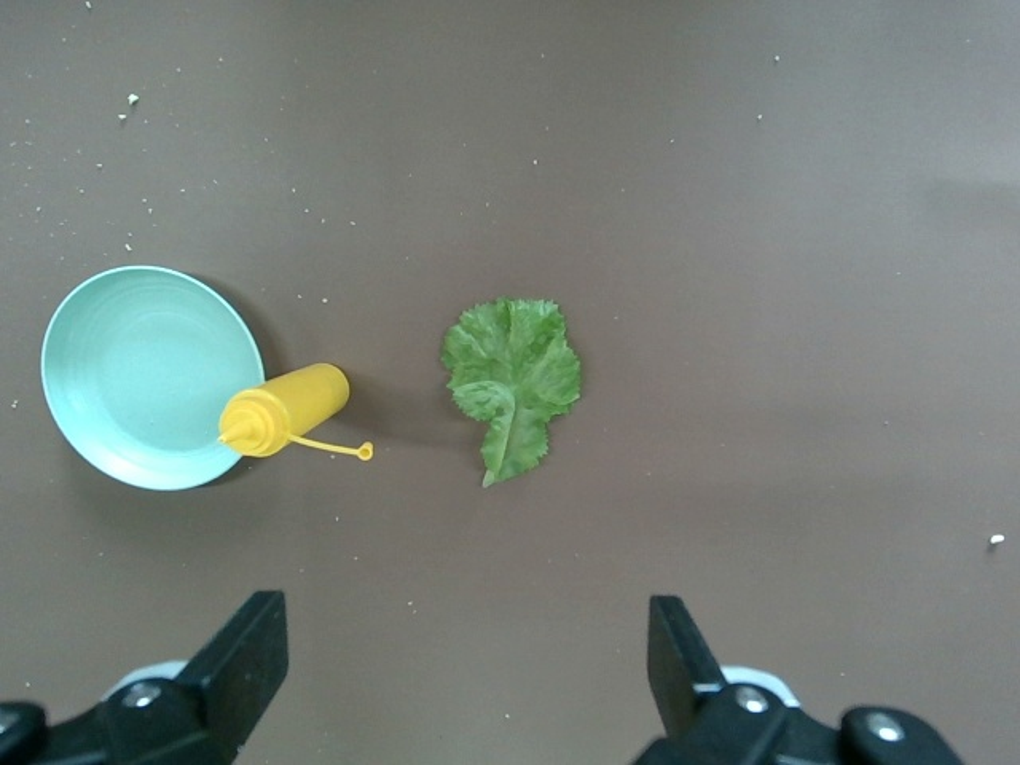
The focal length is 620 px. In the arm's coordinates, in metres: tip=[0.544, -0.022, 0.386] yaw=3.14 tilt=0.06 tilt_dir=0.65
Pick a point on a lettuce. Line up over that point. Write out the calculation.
Lettuce: pixel (512, 362)
Going straight down, the gripper lands at: (517, 388)
Error right in the image ~ -0.005 m
Error up in the image ~ 0.023 m
Image right, in the arm's axes = (cos(yaw), sin(yaw)) = (cos(3.14), sin(3.14)) = (-1.000, 0.002)
Image up, in the arm's axes = (-sin(yaw), cos(yaw)) = (-0.002, -1.000)
Move = error right * image right + error up * image up = -0.005 * (-1.000, 0.002) + 0.023 * (-0.002, -1.000) = (0.005, -0.023) m
Target = tip + move = (0.544, -0.022) + (0.005, -0.023) = (0.549, -0.045) m
Length of the move = sqrt(0.005**2 + (-0.023)**2) = 0.024 m
Lined up before the move (within 0.02 m)? 0.024 >= 0.02, so no
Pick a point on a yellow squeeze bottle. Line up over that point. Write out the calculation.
Yellow squeeze bottle: pixel (271, 415)
Going straight down, the gripper lands at: (517, 388)
Error right in the image ~ -0.159 m
Error up in the image ~ 0.005 m (as if seen from straight overhead; perspective puts the point's pixel below the landing spot)
Image right, in the arm's axes = (cos(yaw), sin(yaw)) = (cos(3.14), sin(3.14)) = (-1.000, 0.002)
Image up, in the arm's axes = (-sin(yaw), cos(yaw)) = (-0.002, -1.000)
Move = error right * image right + error up * image up = -0.159 * (-1.000, 0.002) + 0.005 * (-0.002, -1.000) = (0.159, -0.005) m
Target = tip + move = (0.544, -0.022) + (0.159, -0.005) = (0.703, -0.027) m
Length of the move = sqrt(0.159**2 + (-0.005)**2) = 0.159 m
Lined up before the move (within 0.02 m)? 0.159 >= 0.02, so no
